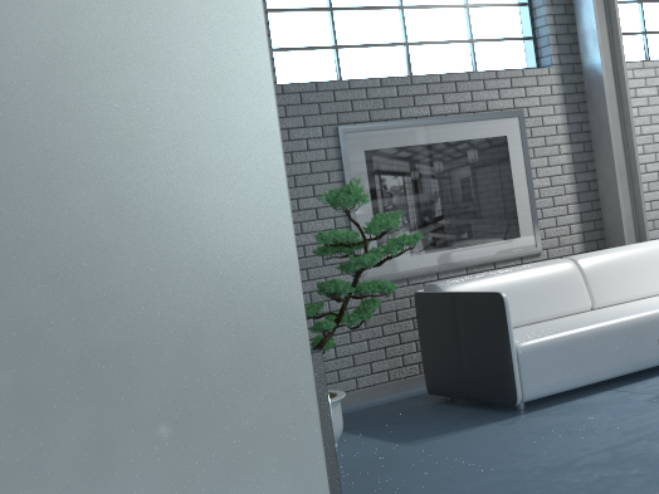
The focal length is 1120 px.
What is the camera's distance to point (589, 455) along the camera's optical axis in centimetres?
484

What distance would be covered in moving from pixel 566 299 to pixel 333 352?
1.47 metres

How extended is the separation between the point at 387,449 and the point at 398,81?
8.72ft

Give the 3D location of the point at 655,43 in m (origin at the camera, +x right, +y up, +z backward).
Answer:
(2.58, 1.61, -8.60)

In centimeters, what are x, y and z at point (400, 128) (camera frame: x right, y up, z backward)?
(46, 77, -718)

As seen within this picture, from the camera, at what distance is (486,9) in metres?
7.81

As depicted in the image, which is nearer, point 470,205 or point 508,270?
point 508,270

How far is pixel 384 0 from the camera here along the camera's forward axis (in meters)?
7.41

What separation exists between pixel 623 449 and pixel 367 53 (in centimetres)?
346

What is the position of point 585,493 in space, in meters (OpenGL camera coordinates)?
(0.99, -0.95, -4.29)

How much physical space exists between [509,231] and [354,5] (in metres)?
1.86

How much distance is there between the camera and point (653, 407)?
5.57m

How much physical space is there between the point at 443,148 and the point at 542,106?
3.09 feet

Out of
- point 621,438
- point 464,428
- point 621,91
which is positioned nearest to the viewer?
point 621,438

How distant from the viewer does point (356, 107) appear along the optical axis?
7051 millimetres

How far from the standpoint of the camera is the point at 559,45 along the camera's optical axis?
7.86 m

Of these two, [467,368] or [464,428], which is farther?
[467,368]

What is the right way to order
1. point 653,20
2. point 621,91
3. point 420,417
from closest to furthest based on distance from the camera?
1. point 420,417
2. point 621,91
3. point 653,20

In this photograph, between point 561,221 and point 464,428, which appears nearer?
point 464,428

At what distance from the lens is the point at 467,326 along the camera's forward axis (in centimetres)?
615

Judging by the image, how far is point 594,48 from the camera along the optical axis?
303 inches

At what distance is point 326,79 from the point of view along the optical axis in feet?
23.5

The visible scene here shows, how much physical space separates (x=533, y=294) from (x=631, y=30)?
2.90 meters
